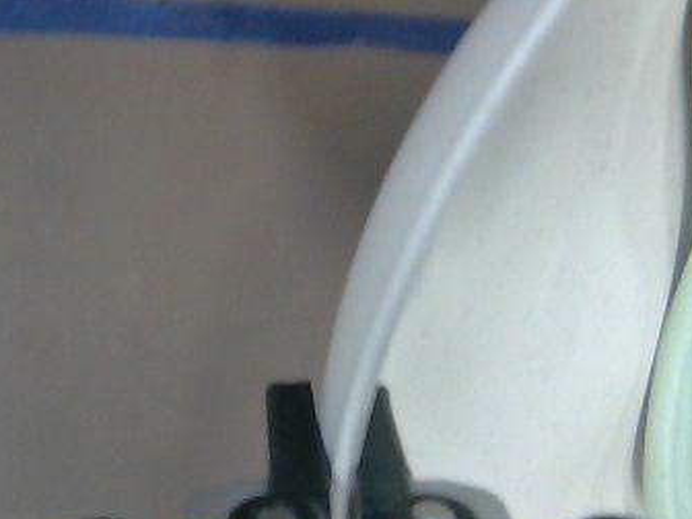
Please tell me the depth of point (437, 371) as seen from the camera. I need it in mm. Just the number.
175
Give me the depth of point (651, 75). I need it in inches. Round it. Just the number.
7
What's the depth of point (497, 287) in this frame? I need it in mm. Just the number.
176
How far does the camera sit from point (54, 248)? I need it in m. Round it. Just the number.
0.24
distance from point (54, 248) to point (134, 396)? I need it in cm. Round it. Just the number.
6
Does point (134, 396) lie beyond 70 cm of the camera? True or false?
false
